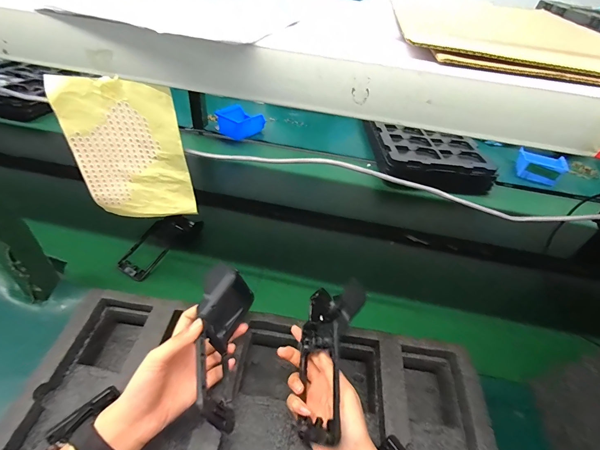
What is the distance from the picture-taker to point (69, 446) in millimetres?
328

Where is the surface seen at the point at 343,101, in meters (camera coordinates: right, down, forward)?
(0.039, -0.110, 0.272)

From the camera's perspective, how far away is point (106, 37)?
0.872 ft

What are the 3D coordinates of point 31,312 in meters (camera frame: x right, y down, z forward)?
(-0.459, 0.147, 0.543)

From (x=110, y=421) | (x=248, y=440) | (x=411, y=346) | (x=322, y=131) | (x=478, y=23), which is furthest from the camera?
(x=322, y=131)

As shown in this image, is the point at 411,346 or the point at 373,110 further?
the point at 411,346

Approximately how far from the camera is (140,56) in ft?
0.912

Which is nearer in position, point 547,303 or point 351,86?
point 351,86

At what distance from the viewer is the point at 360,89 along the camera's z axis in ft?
0.855

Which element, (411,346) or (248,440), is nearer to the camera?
(248,440)

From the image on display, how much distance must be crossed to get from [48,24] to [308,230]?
20.86 inches

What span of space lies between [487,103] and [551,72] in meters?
0.053

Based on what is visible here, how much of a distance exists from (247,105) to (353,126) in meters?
0.431

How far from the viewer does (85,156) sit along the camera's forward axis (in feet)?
1.154

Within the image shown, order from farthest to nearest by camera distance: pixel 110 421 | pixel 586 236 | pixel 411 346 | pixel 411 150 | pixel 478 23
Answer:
pixel 411 150
pixel 586 236
pixel 478 23
pixel 411 346
pixel 110 421

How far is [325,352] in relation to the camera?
1.304 feet

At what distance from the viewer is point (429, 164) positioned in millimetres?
899

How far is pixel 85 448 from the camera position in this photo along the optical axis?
31.3 centimetres

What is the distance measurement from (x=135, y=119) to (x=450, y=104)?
30.9cm

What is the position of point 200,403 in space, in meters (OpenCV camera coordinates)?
(-0.094, 0.167, 0.306)

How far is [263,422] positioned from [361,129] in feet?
3.459

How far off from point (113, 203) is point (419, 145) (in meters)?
0.921

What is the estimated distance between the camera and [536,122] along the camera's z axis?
0.260 metres
